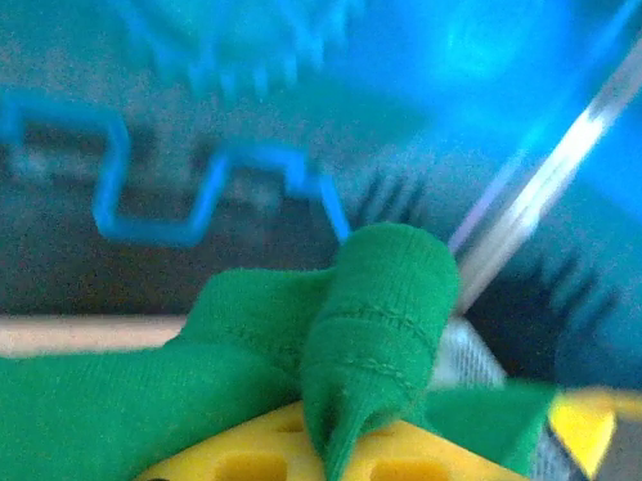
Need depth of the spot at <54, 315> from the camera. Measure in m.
0.644
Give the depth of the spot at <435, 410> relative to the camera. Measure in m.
0.271
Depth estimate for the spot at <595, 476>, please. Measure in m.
0.256
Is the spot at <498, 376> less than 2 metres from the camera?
Yep.
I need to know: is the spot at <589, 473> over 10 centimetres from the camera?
Yep.
